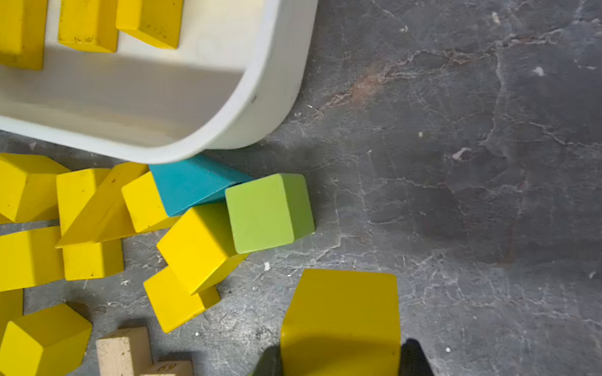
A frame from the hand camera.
Query: How far from point column 326, row 193 is point column 571, row 323 in centimetres?
Result: 12 cm.
Query: How far away does point column 407, row 133 sit from the point where this was shot in centimetres?
Result: 16 cm.
Query: What is the distance between the camera and point column 522, row 197 in centimetres?
Result: 14 cm.
Query: Range to point column 571, row 323 in centimetres?
Result: 14 cm.
Query: How much distance separates the camera from point column 367, row 122 in centimetres?
Result: 17 cm.
